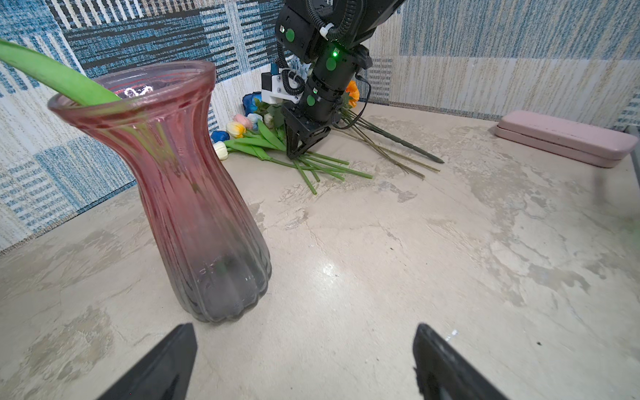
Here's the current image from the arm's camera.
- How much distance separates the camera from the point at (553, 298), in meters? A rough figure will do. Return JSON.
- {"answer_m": 0.26}
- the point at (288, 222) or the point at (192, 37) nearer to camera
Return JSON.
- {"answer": "point at (288, 222)"}
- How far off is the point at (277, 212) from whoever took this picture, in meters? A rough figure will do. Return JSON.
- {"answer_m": 0.38}
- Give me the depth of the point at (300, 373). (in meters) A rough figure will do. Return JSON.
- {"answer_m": 0.22}
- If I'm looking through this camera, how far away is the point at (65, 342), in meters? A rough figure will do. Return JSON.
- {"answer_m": 0.25}
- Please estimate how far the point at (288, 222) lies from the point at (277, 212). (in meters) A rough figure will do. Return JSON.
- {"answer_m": 0.03}
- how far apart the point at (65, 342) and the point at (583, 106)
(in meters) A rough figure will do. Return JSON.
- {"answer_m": 0.87}
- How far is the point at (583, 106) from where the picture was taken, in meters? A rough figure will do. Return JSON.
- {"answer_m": 0.50}
